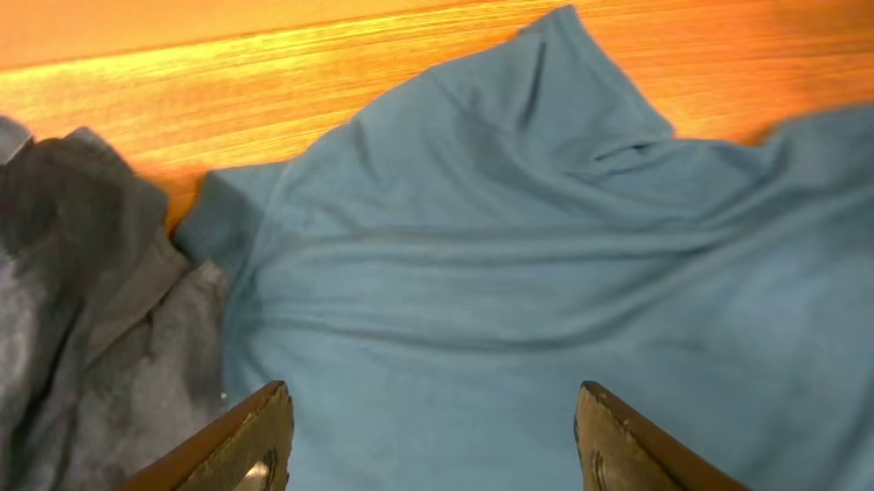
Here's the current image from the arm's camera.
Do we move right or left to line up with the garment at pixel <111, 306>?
left

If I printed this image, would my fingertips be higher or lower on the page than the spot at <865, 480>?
higher

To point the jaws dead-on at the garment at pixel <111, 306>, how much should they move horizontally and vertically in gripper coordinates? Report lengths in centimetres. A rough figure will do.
left by 19 / down by 7

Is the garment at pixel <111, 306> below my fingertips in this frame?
no

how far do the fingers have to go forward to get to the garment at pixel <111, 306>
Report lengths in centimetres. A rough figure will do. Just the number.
14

